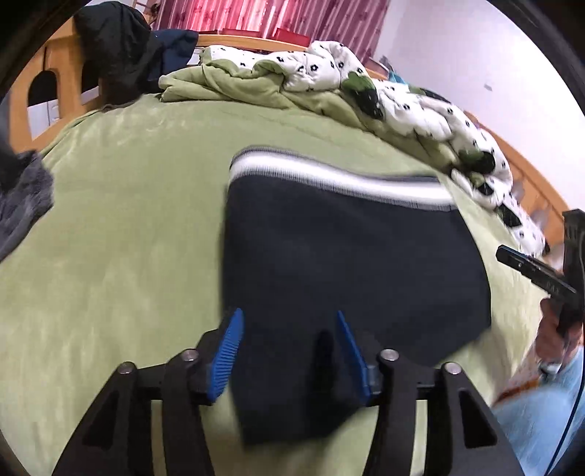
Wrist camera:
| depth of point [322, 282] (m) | 0.178 |
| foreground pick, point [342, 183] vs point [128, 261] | point [128, 261] |
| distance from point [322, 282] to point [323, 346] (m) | 0.052 |
